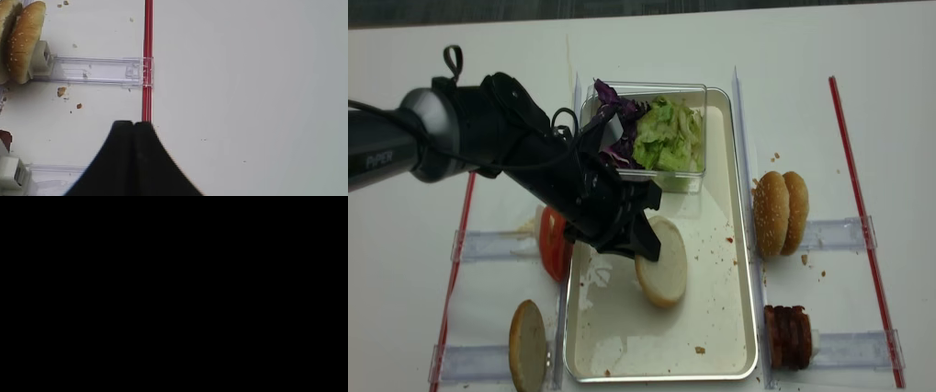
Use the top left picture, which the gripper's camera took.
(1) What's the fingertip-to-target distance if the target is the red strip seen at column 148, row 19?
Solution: 33.8 cm
